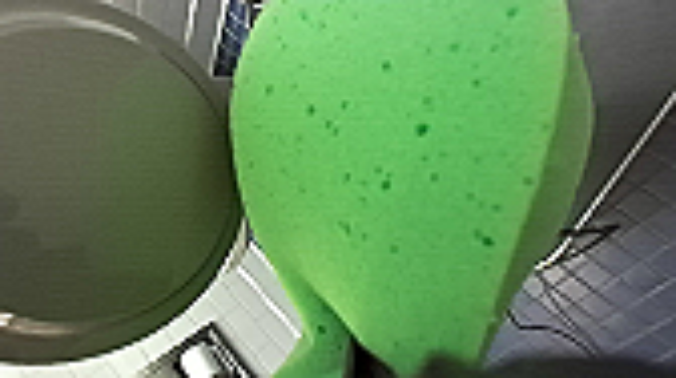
Distance, pixel (110, 231) to pixel (54, 327) (inches)?
1.5 in.
Distance, pixel (50, 335) to pixel (171, 283) (inches)?
1.6 in.
Distance, pixel (581, 291) to pixel (38, 42) (inches)?
33.3 in.
Guess how far pixel (38, 42) is from the lens. [inches]
4.3 in.
What is the distance between the camera and pixel (94, 223) (inches)?
4.8 in.
